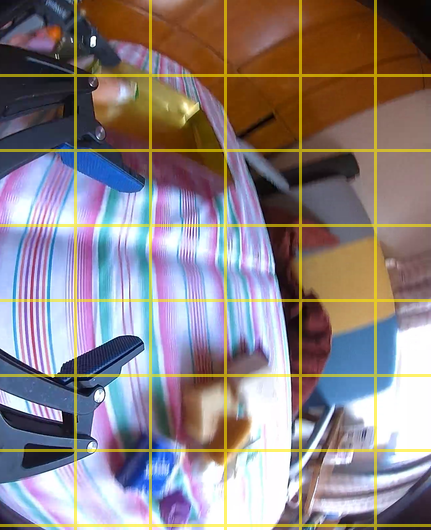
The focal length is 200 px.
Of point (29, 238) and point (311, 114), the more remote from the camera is point (311, 114).
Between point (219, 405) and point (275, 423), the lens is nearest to point (219, 405).
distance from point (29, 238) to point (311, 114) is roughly 150.5 cm
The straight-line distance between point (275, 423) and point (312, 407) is 65.4 cm.
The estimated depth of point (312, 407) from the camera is 67.6 cm.
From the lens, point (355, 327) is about 66.6 cm away.
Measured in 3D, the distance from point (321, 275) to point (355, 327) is 28.9 cm.
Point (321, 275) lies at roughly 80.1 cm from the camera.
